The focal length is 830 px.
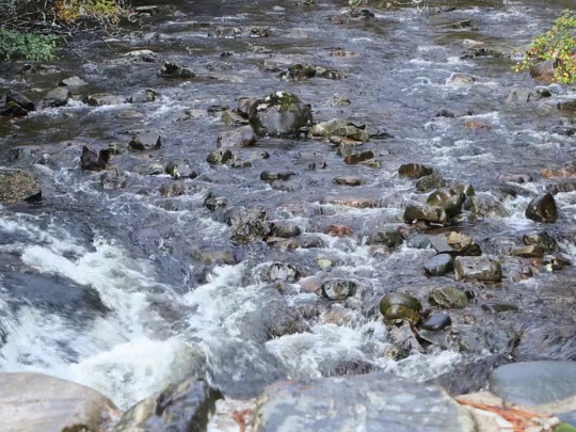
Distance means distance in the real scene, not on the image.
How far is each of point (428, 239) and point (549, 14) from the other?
36.4ft

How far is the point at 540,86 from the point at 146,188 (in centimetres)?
679

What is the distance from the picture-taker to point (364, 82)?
552 inches

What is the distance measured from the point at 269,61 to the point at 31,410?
41.0 feet

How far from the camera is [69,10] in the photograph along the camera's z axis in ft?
50.9

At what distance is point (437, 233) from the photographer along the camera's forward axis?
349 inches

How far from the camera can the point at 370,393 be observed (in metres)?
3.24

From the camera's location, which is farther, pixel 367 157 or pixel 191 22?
pixel 191 22

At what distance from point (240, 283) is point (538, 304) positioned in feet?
9.25

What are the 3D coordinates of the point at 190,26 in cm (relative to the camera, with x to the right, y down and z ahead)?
(-212, -413, 1835)

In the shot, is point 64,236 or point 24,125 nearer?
point 64,236

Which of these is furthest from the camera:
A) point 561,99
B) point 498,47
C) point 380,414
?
point 498,47

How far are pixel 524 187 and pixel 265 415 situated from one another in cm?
749

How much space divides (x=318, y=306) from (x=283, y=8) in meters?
13.6

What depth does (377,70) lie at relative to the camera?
579 inches

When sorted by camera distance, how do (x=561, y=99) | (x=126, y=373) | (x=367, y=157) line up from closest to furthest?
1. (x=126, y=373)
2. (x=367, y=157)
3. (x=561, y=99)

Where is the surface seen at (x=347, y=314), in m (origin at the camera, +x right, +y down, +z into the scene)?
(0.54, 0.90, 7.59)

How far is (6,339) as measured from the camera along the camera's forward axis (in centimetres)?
695

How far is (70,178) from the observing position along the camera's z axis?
10443 millimetres

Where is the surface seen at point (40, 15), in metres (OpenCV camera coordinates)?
(-4.71, -3.81, 16.07)

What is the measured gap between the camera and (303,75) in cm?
1430

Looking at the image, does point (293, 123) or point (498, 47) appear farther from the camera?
point (498, 47)

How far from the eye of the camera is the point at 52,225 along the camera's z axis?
909 cm
